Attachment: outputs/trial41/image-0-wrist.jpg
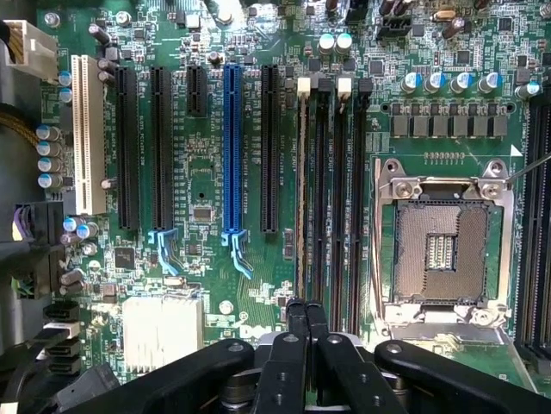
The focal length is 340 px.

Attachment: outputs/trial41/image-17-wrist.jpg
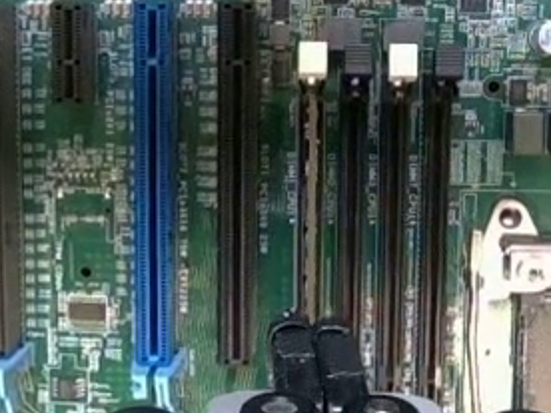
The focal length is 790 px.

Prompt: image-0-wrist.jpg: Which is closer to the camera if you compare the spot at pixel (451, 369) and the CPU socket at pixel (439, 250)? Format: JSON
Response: {"answer": "spot at pixel (451, 369)"}

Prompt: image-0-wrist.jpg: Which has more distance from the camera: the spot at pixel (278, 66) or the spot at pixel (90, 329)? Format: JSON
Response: {"answer": "spot at pixel (90, 329)"}

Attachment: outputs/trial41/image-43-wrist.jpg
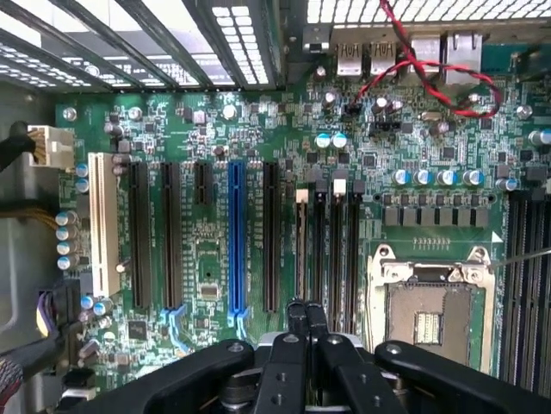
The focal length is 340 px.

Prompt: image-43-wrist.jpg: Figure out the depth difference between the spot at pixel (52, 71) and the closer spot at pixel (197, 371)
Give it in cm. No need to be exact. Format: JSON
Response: {"answer_cm": 8}

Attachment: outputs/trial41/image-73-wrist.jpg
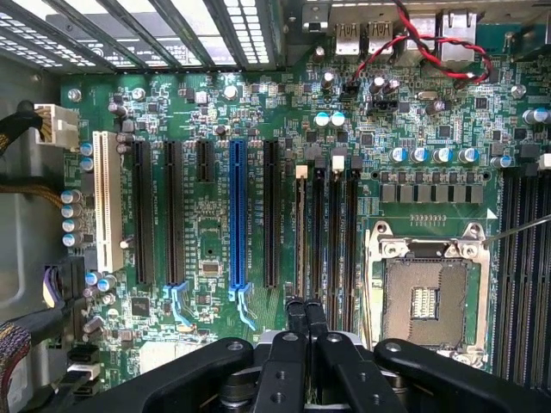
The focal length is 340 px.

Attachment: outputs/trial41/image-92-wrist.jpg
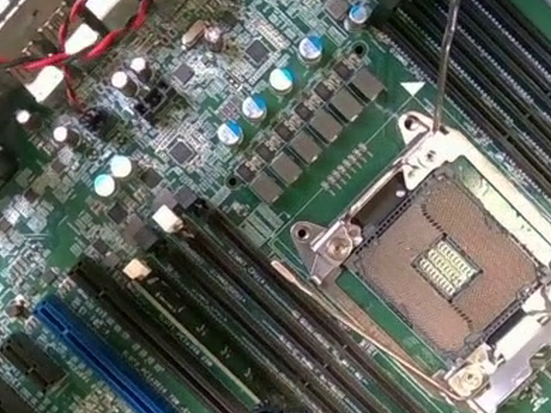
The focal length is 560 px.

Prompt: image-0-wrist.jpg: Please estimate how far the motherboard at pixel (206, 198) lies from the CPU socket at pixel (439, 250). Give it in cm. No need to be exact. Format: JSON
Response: {"answer_cm": 14}

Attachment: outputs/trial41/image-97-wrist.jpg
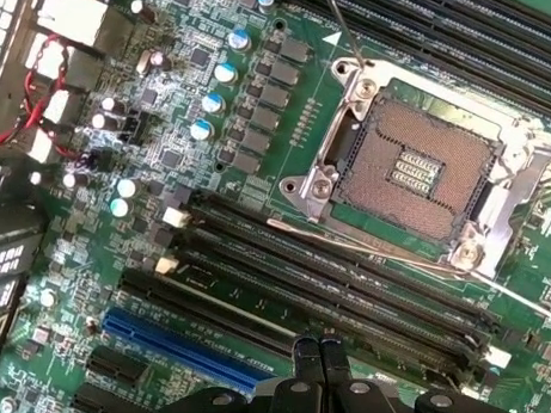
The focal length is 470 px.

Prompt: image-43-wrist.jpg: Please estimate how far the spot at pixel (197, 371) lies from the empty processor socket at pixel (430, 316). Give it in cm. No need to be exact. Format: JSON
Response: {"answer_cm": 16}

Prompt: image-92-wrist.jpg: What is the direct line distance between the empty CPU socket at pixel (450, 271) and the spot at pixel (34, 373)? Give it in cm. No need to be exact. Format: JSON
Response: {"answer_cm": 16}

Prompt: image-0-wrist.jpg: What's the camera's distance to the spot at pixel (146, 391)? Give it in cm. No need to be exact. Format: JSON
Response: {"answer_cm": 8}

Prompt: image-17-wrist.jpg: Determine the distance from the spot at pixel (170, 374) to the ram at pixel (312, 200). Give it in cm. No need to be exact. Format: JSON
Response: {"answer_cm": 5}

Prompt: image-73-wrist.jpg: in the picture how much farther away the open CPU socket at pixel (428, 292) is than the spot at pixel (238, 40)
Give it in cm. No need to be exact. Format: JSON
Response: {"answer_cm": 5}

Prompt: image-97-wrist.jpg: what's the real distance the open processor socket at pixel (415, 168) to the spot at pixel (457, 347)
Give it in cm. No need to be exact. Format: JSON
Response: {"answer_cm": 8}

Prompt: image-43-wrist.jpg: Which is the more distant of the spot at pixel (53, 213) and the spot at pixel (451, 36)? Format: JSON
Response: {"answer": "spot at pixel (53, 213)"}

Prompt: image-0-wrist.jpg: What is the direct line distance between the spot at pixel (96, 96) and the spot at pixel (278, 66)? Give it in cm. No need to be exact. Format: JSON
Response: {"answer_cm": 10}

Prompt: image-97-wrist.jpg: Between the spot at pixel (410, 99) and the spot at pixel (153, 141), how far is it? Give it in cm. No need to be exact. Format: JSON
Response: {"answer_cm": 11}

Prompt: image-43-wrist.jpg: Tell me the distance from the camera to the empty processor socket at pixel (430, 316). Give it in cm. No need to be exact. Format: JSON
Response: {"answer_cm": 20}

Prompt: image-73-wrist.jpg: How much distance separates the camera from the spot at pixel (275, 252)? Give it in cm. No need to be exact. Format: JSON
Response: {"answer_cm": 21}

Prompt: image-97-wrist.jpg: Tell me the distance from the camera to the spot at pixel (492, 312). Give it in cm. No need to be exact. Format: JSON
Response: {"answer_cm": 21}

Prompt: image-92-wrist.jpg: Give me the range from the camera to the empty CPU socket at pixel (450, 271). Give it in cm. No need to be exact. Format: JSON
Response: {"answer_cm": 21}

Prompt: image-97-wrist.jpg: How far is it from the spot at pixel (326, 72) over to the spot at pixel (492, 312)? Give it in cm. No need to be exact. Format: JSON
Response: {"answer_cm": 13}

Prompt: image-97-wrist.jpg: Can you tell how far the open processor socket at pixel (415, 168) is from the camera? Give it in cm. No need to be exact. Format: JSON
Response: {"answer_cm": 20}

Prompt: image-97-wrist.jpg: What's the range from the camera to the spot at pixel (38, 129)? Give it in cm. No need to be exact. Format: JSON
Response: {"answer_cm": 20}

